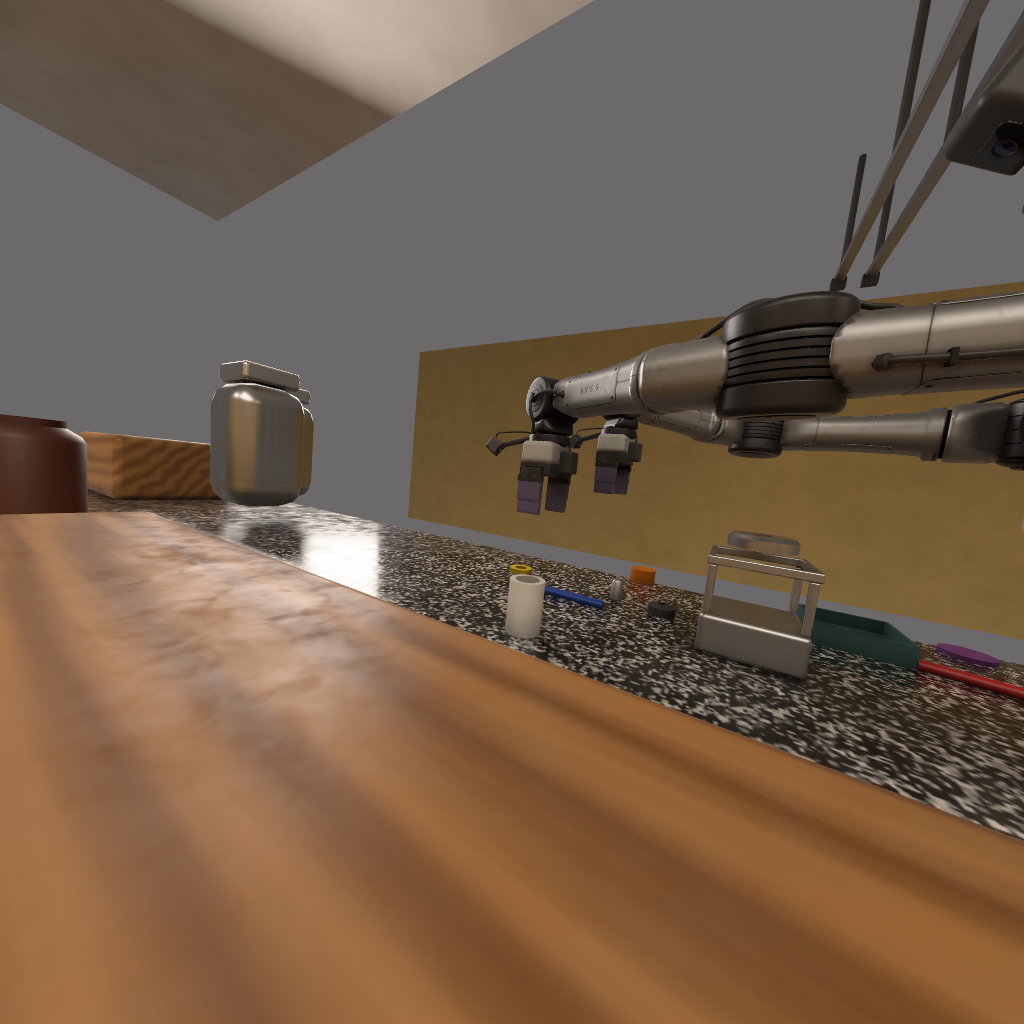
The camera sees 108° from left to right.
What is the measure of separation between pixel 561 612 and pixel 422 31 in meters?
3.17

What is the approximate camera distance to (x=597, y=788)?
138 mm

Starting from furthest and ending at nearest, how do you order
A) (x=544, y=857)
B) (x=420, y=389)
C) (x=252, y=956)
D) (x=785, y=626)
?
(x=420, y=389), (x=785, y=626), (x=544, y=857), (x=252, y=956)

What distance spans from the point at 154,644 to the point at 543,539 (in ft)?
20.36

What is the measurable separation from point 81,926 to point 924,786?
407mm

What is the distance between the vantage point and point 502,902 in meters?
0.10

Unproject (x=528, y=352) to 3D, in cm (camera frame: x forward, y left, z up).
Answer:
(638.5, -28.7, 277.7)

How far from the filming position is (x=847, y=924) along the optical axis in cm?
10.1

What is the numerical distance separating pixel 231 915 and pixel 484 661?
143mm

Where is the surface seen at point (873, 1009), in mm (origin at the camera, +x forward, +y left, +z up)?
(84, -83, -114)

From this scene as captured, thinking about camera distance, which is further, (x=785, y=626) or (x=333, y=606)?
(x=785, y=626)

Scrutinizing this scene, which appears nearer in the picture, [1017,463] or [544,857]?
[544,857]

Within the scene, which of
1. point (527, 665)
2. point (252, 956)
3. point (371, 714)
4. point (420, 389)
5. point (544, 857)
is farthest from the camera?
point (420, 389)

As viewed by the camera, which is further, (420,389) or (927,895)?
(420,389)

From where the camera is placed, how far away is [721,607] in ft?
1.41

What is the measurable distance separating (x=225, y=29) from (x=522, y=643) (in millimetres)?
3698

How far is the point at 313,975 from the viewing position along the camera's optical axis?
0.265ft

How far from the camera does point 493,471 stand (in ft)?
22.43

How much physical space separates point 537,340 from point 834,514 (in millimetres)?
4910

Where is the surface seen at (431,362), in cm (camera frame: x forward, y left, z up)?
(752.9, 165.2, 306.9)

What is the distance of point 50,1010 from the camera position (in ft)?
0.24

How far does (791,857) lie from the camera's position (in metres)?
0.12

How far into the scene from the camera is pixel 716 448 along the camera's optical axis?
497.7 cm
